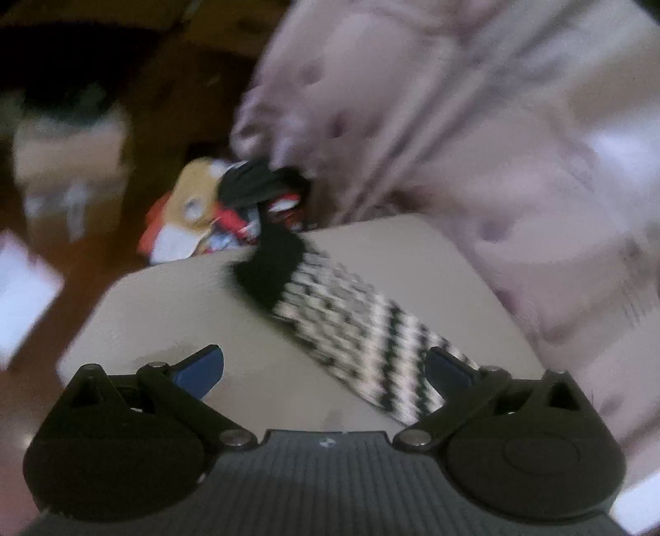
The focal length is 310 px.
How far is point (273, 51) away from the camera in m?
0.551

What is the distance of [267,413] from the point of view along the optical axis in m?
0.187

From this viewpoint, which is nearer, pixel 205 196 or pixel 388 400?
pixel 388 400

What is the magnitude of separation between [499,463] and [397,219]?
495 millimetres

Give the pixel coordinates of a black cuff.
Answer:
[268,268]

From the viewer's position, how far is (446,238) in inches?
23.14

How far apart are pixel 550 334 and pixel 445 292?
29.9 centimetres

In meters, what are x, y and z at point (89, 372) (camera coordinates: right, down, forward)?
(-0.076, 0.029, 0.074)

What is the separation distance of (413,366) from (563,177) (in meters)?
0.466

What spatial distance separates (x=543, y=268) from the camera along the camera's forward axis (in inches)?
19.39

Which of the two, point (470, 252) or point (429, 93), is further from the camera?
point (470, 252)

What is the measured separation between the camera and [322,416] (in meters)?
0.206

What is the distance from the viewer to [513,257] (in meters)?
0.528

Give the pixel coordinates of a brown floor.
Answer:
[165,103]

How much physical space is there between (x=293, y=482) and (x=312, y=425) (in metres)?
0.162

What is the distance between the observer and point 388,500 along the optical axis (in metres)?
0.044

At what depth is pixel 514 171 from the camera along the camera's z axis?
1.517 feet

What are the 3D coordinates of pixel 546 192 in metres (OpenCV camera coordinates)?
(0.407, -0.163, 0.449)

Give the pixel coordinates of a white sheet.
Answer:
(21, 289)

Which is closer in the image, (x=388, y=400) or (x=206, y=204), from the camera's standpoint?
(x=388, y=400)
